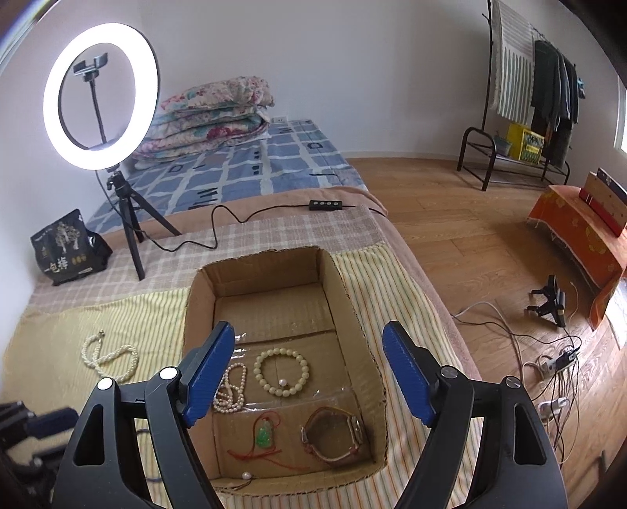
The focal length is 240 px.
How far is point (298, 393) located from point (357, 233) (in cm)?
28.6

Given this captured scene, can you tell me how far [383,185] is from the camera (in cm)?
127.5

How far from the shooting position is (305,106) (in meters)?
1.310

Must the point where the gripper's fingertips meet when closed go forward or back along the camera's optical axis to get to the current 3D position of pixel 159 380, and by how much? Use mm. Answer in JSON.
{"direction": "back", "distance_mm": 65}

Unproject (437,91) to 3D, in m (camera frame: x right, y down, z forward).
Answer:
(0.933, -1.224, 1.233)

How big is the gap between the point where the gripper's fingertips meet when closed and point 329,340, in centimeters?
15.6

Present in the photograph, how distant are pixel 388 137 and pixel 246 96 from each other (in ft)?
3.631

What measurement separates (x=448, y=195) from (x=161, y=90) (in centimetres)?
188.2

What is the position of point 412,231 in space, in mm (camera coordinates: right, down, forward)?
(443, -125, 961)

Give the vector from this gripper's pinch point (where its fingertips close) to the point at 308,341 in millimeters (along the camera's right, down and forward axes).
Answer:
(-1, 59, 143)

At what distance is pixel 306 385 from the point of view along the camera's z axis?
0.233 metres

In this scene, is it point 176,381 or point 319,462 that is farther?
point 319,462

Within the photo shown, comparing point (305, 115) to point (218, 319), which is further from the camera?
point (305, 115)

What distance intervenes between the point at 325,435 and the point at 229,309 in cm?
20.0

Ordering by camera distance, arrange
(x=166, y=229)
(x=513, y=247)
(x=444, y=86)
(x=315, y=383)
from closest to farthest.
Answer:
(x=315, y=383)
(x=166, y=229)
(x=513, y=247)
(x=444, y=86)

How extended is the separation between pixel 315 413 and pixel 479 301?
74.8cm

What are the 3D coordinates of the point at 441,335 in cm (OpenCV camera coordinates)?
(16.9, 9.6, 26.5)

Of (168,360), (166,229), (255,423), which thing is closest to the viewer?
(255,423)

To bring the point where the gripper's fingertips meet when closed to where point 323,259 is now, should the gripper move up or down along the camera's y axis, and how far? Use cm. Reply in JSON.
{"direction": "up", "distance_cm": 3.8}

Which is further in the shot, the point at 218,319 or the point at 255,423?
the point at 218,319

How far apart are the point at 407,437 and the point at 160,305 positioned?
1.233ft

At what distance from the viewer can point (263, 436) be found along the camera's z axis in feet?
0.618

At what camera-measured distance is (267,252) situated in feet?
0.977

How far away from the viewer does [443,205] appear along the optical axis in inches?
43.69

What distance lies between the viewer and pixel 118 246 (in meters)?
0.449

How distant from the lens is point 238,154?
867 millimetres

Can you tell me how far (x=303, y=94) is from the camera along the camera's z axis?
1.249m
